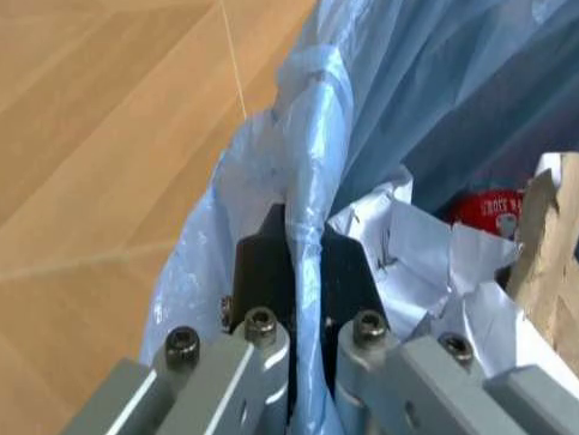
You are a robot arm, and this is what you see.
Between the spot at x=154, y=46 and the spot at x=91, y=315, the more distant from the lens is the spot at x=154, y=46.
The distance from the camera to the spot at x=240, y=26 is 73.7 cm.
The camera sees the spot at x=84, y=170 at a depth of 55.1 cm.
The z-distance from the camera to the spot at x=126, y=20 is 70.5 cm.
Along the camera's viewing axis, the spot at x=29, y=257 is 48.3 cm out.
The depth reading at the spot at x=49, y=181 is 53.6 cm.
